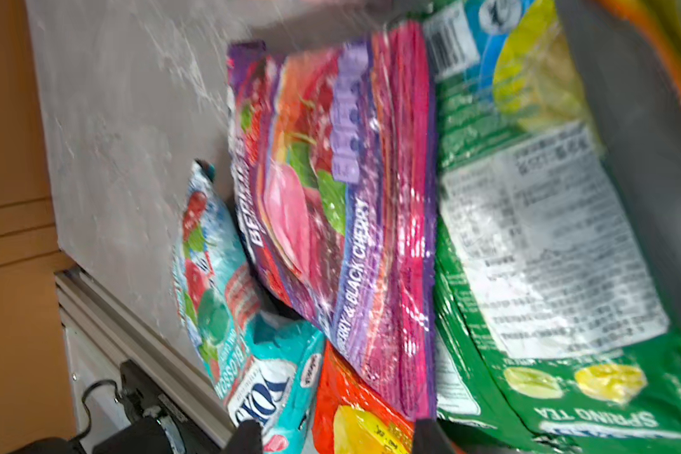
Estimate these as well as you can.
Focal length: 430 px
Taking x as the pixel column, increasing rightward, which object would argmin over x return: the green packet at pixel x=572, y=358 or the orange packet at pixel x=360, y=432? The orange packet.
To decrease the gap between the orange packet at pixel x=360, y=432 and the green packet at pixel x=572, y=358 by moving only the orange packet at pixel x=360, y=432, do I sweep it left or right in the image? Right.
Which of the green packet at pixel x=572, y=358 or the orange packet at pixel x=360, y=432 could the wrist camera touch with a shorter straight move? The green packet.
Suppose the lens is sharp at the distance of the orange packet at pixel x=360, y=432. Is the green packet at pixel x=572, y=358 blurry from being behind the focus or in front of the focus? In front of the focus.
